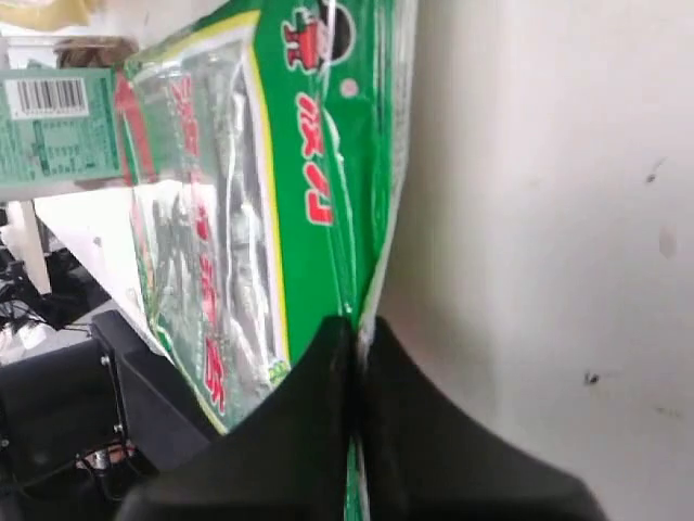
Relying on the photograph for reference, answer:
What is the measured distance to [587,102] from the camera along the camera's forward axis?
0.367ft

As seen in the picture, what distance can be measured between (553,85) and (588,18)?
1.4cm

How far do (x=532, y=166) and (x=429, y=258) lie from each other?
4.5 cm

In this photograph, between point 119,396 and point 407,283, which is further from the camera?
point 119,396

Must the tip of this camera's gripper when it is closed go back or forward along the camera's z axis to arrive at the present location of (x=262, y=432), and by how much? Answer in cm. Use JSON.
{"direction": "back", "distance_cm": 4.9}

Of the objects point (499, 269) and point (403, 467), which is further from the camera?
point (499, 269)

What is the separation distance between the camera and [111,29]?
0.35m

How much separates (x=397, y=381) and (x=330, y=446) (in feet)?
0.07

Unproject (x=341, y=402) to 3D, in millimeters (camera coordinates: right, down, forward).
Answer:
(-1, 26, 85)

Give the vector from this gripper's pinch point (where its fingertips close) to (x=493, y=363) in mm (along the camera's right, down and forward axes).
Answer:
(40, 1, 29)

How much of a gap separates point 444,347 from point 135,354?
367 millimetres

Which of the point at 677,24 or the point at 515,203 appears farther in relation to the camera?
the point at 515,203

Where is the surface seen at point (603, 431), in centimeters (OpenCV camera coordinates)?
(6.1, 4.6, 12.8)

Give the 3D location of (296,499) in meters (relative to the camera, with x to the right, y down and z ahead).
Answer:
(-0.005, 0.025, 0.052)

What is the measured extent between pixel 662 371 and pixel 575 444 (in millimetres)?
33

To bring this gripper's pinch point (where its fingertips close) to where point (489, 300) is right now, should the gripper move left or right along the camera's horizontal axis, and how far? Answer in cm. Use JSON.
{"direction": "right", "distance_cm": 3.7}

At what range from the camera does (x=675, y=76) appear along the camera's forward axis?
0.322 feet

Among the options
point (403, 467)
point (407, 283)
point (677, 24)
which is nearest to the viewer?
point (403, 467)

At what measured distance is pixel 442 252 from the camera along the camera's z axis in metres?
0.15

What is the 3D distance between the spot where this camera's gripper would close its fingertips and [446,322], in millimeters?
50

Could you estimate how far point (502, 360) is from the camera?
14.6 centimetres

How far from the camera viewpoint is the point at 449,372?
0.16 m

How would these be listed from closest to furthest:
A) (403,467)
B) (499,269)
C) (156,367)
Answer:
1. (403,467)
2. (499,269)
3. (156,367)

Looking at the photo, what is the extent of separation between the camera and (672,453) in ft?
0.38

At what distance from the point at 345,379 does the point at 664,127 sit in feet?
0.25

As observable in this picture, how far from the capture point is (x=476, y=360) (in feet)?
0.51

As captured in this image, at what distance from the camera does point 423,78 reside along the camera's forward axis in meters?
0.15
